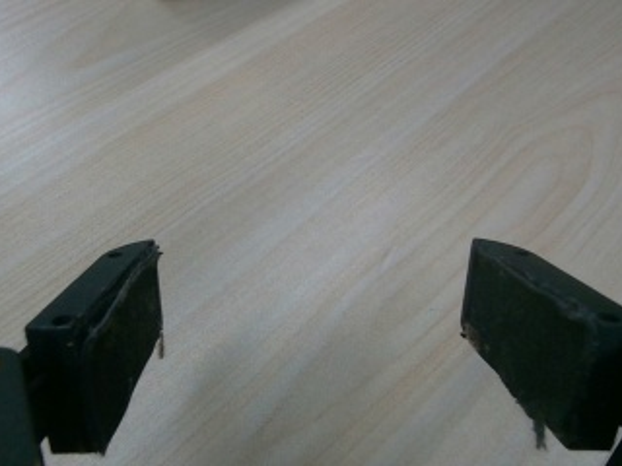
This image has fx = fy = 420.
### what depth is the point at (119, 134) at
Give it in mm. Reply in plain English.
From the viewpoint of this photo, the point at (119, 134) is 166 millimeters away.

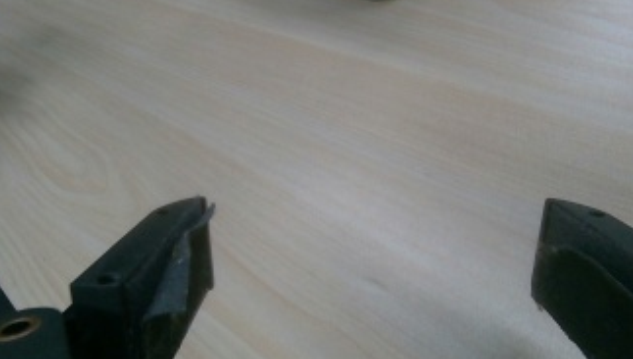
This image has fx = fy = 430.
### what depth is the point at (602, 8) at
Give it in mm. Reply in plain English.
From the viewpoint of this photo, the point at (602, 8) is 186 millimeters away.

